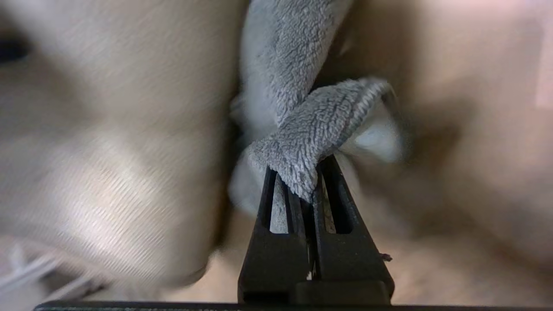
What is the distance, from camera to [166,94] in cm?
17.5

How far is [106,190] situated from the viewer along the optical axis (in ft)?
0.772

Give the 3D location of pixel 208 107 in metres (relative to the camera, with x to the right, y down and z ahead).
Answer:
(-0.046, -0.035, 0.188)

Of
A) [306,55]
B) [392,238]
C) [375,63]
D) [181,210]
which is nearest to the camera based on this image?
[306,55]

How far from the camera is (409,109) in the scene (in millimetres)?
142

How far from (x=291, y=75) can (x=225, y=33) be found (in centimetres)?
6.5

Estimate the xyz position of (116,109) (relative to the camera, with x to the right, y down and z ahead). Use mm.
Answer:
(-104, -33, 182)

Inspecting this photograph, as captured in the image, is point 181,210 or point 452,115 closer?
point 452,115

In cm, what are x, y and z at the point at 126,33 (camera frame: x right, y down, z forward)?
(-7.9, -6.7, 14.7)

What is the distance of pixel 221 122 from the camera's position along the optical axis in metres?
0.203

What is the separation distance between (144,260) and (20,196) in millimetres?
121

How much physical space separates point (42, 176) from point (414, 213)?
28.3cm

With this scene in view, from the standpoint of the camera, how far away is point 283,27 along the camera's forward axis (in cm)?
11.5

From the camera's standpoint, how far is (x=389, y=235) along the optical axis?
191mm

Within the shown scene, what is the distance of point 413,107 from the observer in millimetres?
140

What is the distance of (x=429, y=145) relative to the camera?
0.145 m

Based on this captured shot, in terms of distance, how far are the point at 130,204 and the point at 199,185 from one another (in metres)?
0.063

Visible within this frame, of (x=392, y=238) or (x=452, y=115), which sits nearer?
(x=452, y=115)

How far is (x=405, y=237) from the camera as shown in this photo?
0.185 metres

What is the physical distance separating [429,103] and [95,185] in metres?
0.250

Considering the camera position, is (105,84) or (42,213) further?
(42,213)

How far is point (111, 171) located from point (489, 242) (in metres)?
0.258

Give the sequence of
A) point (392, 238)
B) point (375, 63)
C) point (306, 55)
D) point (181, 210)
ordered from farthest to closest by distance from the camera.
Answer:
point (181, 210), point (392, 238), point (375, 63), point (306, 55)
